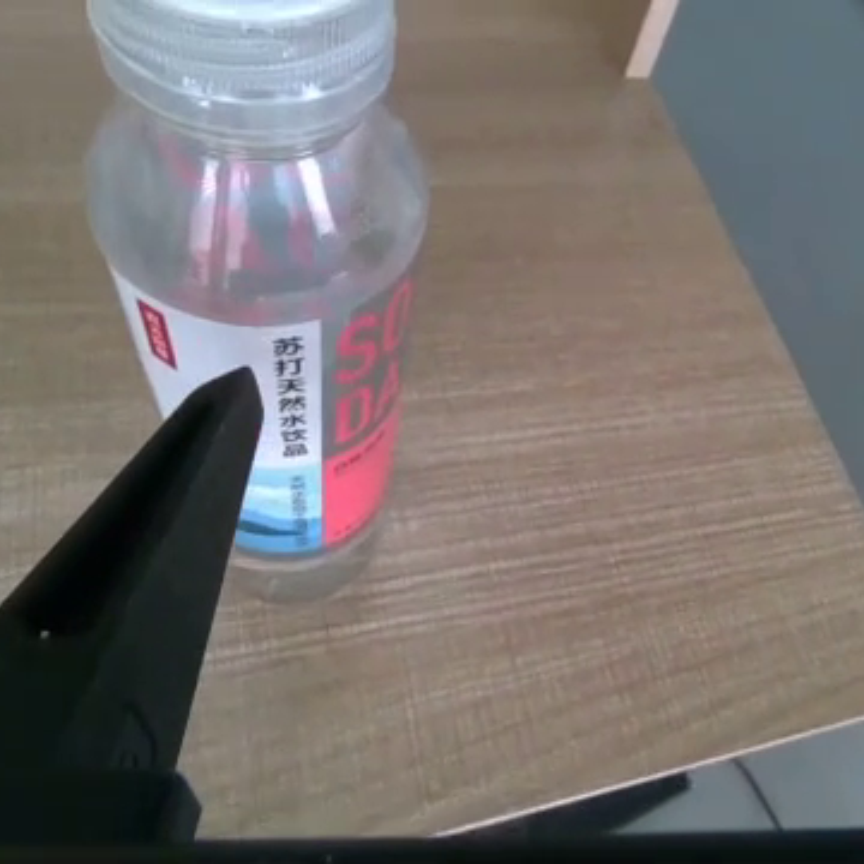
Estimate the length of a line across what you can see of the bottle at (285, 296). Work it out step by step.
Real span ≈ 4.8 cm
Opposite edges: (118, 296), (409, 296)
Span in pixels = 409 − 118 = 291 px
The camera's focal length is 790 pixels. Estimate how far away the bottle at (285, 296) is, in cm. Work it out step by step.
Depth = focal length × real span / span in pixels = 790 × 4.8 / 291 = 13.0 cm
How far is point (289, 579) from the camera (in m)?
0.236
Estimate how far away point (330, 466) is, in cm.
17.6
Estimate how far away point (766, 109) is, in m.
1.720
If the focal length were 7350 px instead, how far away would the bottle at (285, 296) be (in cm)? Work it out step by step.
Depth = focal length × real span / span in pixels = 7350 × 4.8 / 291 = 121.2 cm
